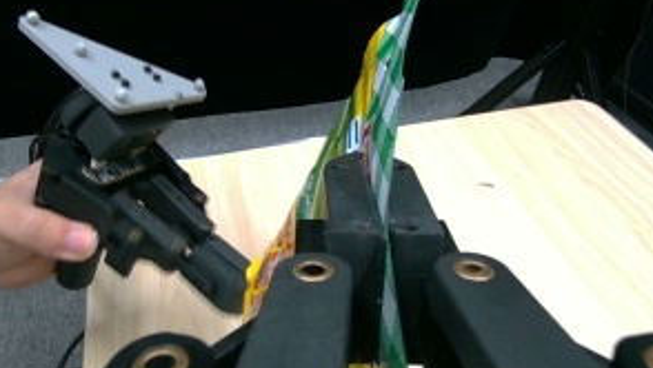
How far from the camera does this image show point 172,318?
372 mm

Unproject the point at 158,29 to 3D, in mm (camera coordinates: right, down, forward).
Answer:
(-415, -383, 1173)

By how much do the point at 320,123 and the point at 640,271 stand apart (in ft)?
3.77

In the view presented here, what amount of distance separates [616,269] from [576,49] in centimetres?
113.9

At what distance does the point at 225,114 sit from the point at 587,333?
118.7 cm

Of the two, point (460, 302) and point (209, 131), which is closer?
point (460, 302)

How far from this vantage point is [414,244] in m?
0.08

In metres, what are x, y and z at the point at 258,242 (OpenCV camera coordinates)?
(-0.060, 0.051, 0.427)

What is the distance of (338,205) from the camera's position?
3.49 inches

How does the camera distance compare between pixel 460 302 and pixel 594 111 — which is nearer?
pixel 460 302

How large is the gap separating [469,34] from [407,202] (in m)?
1.50

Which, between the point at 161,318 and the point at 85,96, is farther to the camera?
the point at 161,318

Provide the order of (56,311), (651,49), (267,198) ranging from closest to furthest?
(267,198)
(56,311)
(651,49)

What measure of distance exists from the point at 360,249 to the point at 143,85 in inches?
8.51

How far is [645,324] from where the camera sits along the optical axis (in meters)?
0.39

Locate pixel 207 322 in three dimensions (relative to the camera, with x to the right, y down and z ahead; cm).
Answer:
(-9.0, 10.5, 37.1)

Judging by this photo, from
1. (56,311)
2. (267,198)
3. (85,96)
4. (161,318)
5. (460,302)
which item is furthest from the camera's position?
(56,311)

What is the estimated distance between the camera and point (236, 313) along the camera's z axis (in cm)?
25.7

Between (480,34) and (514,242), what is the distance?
118.0 cm

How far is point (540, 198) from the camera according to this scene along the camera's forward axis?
1.587ft

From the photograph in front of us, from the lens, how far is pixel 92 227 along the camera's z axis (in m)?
0.25

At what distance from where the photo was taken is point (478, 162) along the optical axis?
1.693 ft

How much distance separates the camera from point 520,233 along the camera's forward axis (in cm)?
45.0
